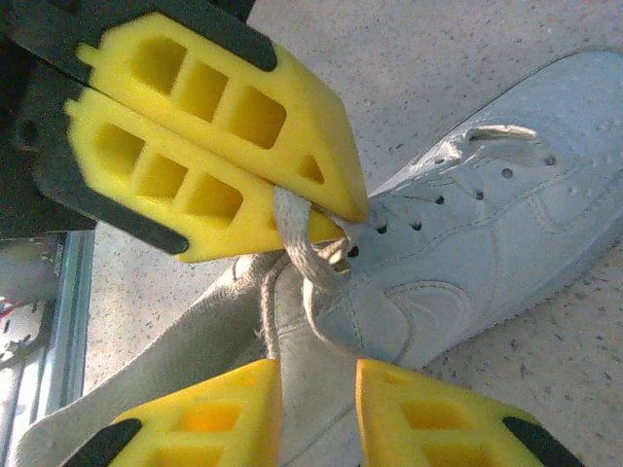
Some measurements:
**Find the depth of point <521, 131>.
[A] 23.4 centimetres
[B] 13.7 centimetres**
[B] 13.7 centimetres

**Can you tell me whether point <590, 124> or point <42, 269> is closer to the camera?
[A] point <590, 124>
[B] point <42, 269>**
[A] point <590, 124>

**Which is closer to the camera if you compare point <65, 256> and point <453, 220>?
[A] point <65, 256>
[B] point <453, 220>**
[B] point <453, 220>

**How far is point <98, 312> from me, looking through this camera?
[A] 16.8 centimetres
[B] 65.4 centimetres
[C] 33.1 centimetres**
[C] 33.1 centimetres

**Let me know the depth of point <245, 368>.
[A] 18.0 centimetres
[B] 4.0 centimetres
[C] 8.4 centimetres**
[C] 8.4 centimetres

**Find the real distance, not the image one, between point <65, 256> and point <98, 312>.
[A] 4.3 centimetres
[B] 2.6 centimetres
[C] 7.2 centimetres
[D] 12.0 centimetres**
[D] 12.0 centimetres

